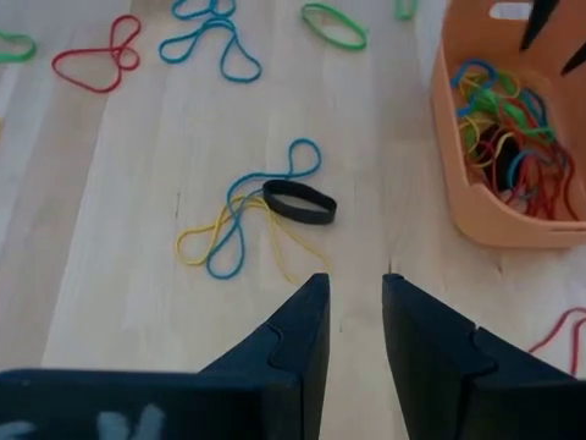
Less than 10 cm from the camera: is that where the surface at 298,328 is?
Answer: Yes
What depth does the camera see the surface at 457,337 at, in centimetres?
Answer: 6.8 cm from the camera.
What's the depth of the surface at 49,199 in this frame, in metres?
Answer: Around 0.311 m.
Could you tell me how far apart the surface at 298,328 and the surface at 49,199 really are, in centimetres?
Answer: About 30.6 cm.
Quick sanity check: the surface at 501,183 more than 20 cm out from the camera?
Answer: Yes
